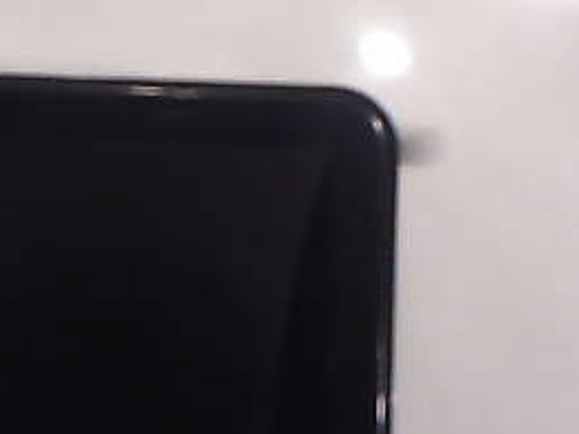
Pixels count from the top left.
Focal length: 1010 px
Which lies at the greater depth: the black magnetic whiteboard eraser at (x=121, y=408) or the spot at (x=130, y=25)?
The spot at (x=130, y=25)
Which lies at the greater depth: the spot at (x=560, y=74) or the spot at (x=335, y=156)?
The spot at (x=560, y=74)
Which lies at the greater depth: the spot at (x=108, y=52) or the spot at (x=10, y=343)?
The spot at (x=108, y=52)
Which lies at the greater depth: the spot at (x=279, y=25) or the spot at (x=252, y=383)?
The spot at (x=279, y=25)
What distance separates the spot at (x=252, y=383) from the spot at (x=279, y=25)?
Approx. 0.05 meters
